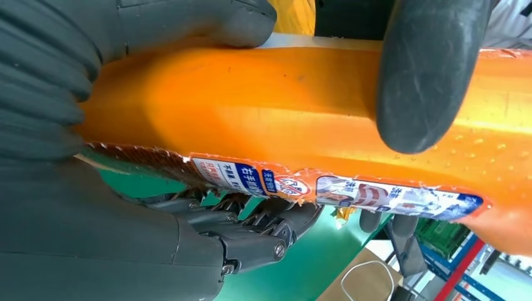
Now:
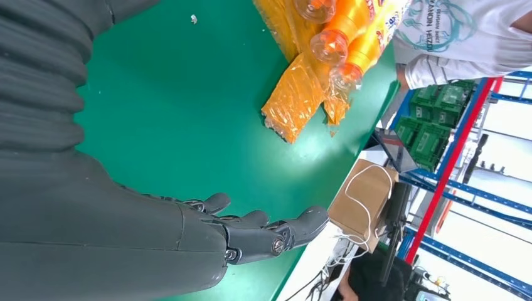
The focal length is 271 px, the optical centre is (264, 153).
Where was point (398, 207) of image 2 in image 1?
out of view
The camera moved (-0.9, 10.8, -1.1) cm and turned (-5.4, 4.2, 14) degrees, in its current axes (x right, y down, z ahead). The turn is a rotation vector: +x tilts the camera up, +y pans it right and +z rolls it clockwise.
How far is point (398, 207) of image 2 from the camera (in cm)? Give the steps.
Same point in image 1: out of view, so can't triangulate
Depth ≈ 70.4 cm
